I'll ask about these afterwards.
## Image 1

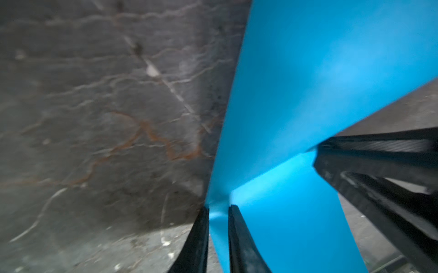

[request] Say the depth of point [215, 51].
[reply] 6.4 centimeters
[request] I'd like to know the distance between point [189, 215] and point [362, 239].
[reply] 25.2 centimeters
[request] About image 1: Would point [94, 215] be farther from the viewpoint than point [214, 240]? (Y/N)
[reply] N
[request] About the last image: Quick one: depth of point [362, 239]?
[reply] 20.3 centimeters
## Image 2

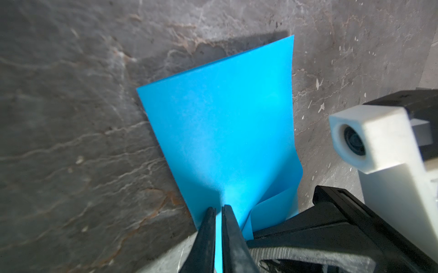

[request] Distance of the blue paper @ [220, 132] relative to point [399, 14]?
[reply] 31.0 centimeters
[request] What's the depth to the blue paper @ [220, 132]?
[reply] 8.5 centimeters
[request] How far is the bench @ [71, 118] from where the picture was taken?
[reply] 5.2 centimeters
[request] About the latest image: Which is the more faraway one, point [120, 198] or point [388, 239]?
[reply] point [388, 239]
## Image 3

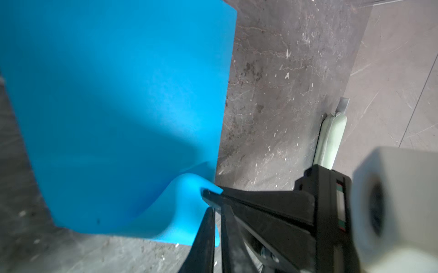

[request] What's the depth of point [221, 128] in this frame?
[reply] 13.0 centimeters
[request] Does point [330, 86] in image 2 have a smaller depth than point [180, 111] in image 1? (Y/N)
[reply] N
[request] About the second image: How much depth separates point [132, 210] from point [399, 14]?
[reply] 13.6 centimeters
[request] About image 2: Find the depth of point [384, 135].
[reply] 7.6 centimeters
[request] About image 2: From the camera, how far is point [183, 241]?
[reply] 9.0 centimeters
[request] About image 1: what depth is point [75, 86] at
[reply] 5.4 centimeters
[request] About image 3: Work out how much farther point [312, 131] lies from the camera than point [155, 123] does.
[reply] 27.3 centimeters
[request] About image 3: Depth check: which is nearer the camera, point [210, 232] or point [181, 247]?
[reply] point [210, 232]
